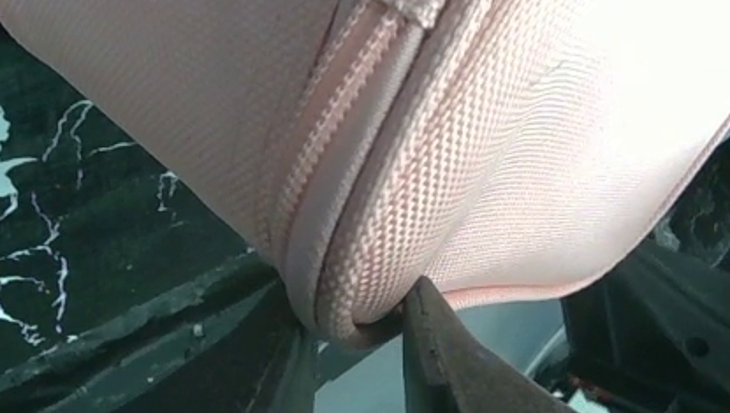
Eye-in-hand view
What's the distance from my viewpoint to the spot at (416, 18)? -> 3.8 in
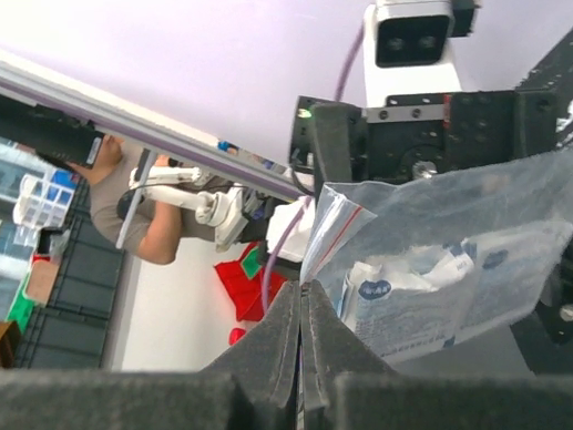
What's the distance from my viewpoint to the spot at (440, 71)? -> 11.7 in
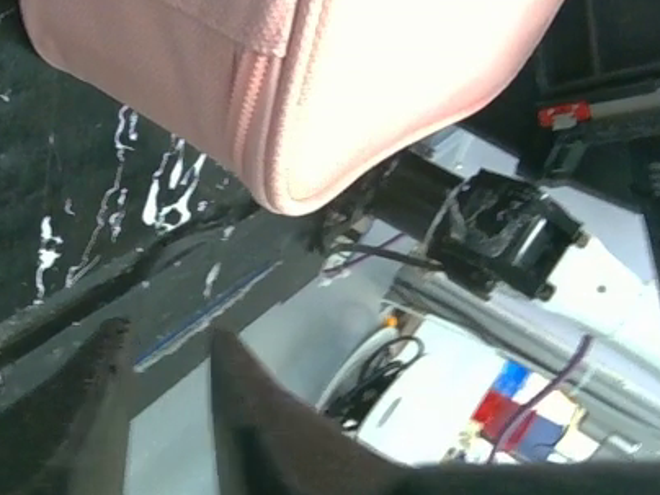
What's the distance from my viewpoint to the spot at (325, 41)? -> 6.0 in
